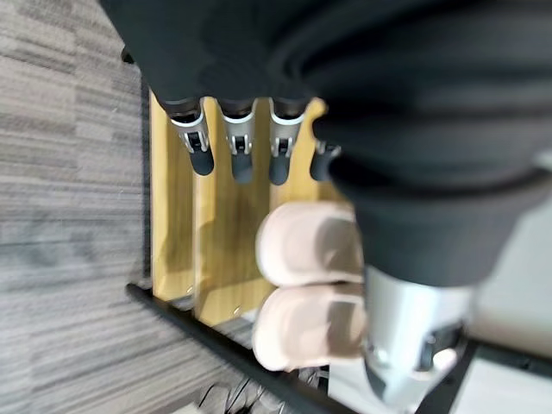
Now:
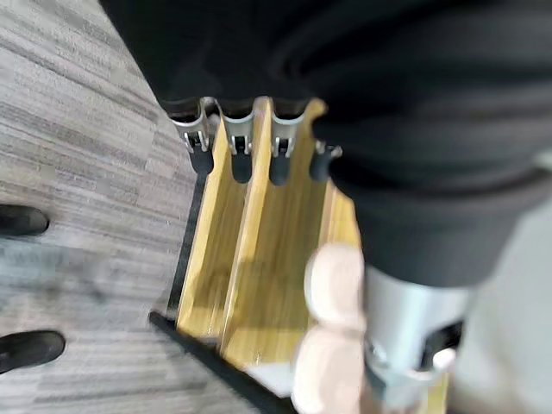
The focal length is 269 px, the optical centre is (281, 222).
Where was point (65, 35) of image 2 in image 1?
out of view
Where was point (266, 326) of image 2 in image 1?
[240, 281]
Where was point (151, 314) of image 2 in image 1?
[127, 286]
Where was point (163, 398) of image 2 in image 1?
[161, 355]
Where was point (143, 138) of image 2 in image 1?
[63, 98]
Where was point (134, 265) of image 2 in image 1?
[95, 243]
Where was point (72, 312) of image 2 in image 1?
[42, 301]
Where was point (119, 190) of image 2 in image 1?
[52, 166]
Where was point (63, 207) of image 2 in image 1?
out of view
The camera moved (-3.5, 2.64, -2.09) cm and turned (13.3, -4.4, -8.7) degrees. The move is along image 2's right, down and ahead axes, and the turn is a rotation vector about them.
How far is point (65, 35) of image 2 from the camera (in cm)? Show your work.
In image 1: out of view, so can't triangulate
Estimated depth ≈ 53.7 cm
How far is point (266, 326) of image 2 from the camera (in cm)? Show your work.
In image 1: (240, 281)
Lens distortion: small
Corrected for the turn = (240, 281) rotated by (-13.3, 4.4, 8.7) degrees = (245, 344)
Disparity in x = 245 - 266 = -21 px
Pixels from centre = 245 - 281 = -36 px
Depth = (focal length * move right - pixels from centre * move ahead) / disparity = (269 * (-3.5) - (-36) * (-2.09)) / (-21) = (-941.5 - 75.24) / (-21) = -1016.74 / (-21) = 48.4 cm
